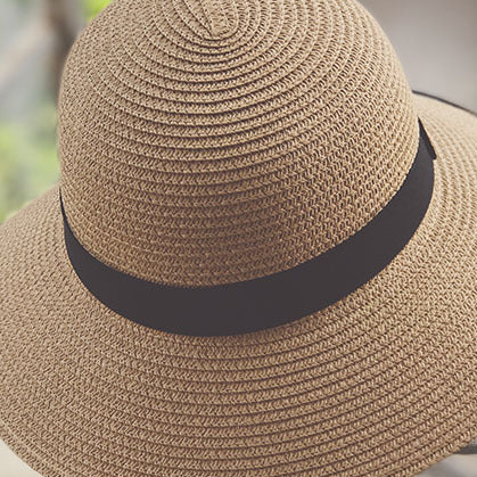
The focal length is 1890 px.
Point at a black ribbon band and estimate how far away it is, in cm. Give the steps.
Position in the image: (272, 287)
Edges: (115, 311), (426, 212)
Size in the image = √((426 − 115)² + (311 − 212)²) = 326 px
Actual size ≈ 16.2 cm
Depth = focal length × actual size ÷ size in the image = 1890 × 16.2 ÷ 326 = 93.9 cm
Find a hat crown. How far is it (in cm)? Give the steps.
Position in the image: (229, 123)
Edges: (62, 174), (400, 68)
Size in the image = √((400 − 62)² + (174 − 68)²) = 354 px
Actual size ≈ 17.4 cm
Depth = focal length × actual size ÷ size in the image = 1890 × 17.4 ÷ 354 = 92.9 cm
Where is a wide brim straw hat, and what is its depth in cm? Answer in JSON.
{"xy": [262, 260], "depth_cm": 93.0}
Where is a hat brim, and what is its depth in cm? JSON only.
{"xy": [290, 373], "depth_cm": 93.9}
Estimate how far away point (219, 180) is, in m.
0.918
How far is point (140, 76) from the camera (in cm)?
93.8
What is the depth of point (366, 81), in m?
0.926
